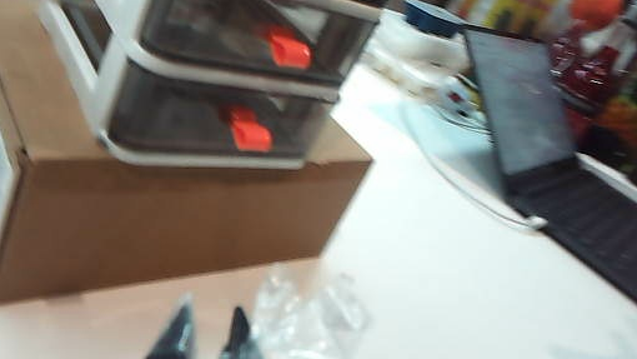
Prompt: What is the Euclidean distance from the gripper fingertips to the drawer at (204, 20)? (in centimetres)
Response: Estimated at 18.9 centimeters.

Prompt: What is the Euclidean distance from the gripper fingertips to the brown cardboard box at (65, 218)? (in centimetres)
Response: Estimated at 21.1 centimeters.

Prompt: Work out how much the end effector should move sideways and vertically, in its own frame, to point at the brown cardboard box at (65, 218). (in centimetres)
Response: It's 9.4 centimeters to the left and 10.9 centimeters down in the gripper's frame.

